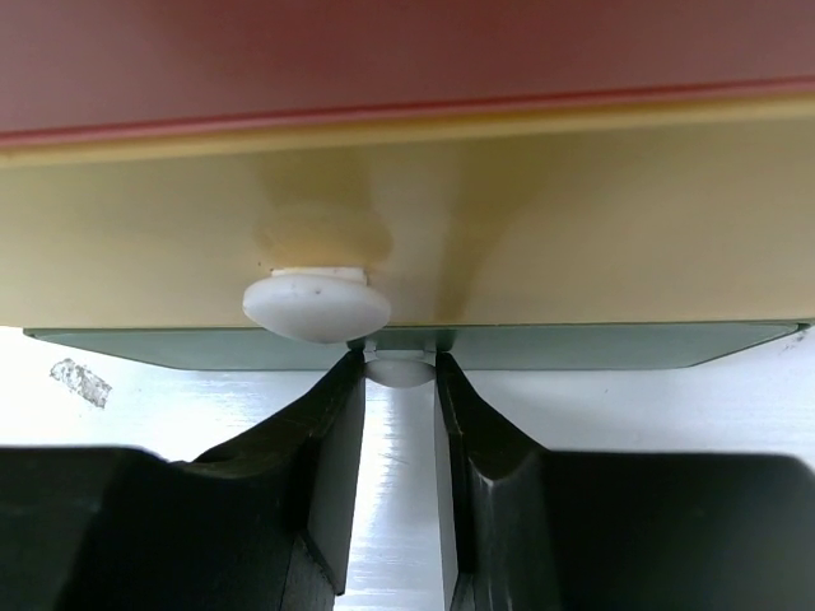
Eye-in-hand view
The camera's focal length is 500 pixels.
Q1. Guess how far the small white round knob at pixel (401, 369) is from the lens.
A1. 5.6in.

